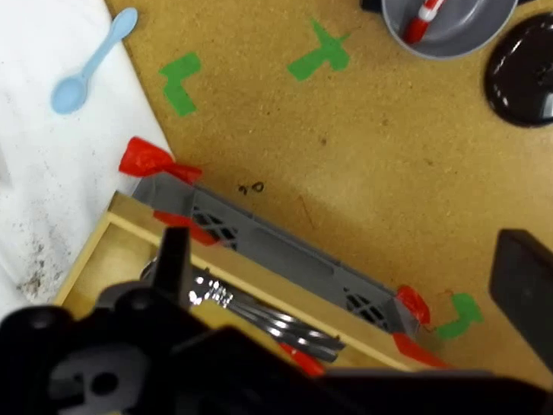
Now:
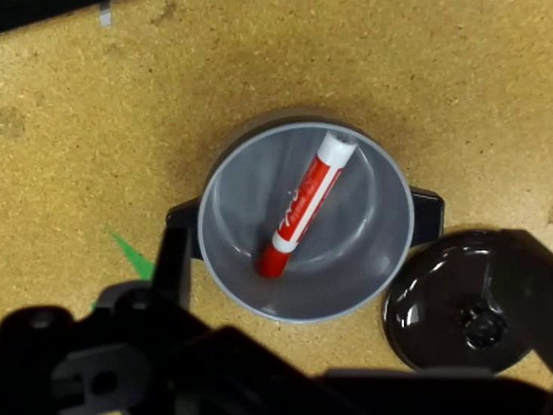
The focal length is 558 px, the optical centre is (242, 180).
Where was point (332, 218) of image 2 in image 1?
out of view
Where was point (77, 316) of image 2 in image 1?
[277, 74]
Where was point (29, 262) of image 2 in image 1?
[250, 33]
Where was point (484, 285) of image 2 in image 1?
out of view
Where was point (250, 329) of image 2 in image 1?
[391, 87]
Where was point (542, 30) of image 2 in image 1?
out of view
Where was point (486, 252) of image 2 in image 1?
out of view
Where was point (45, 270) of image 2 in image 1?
[260, 40]
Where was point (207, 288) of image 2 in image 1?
[365, 56]
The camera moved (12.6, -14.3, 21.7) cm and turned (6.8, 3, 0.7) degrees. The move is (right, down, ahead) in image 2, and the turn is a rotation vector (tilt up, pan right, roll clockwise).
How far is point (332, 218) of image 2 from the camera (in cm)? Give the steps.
Same point in image 1: out of view, so can't triangulate
Estimated depth ≈ 37.8 cm
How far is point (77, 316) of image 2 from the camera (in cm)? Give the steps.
Same point in image 1: (277, 74)
Lens distortion: small
Without the rotation = (277, 74) rotated by (-6.8, -3, -0.7) degrees = (247, 141)
Shift in y = 141 − 316 = -175 px
Pixels from centre = 141 − 180 = -39 px
Depth = (focal length × move down − pixels from centre × move ahead) / shift = (558 × (-14.3) − (-39) × 21.7) / (-175) = (-7979.4 − (-846.3)) / (-175) = -7133.1 / (-175) = 40.8 cm
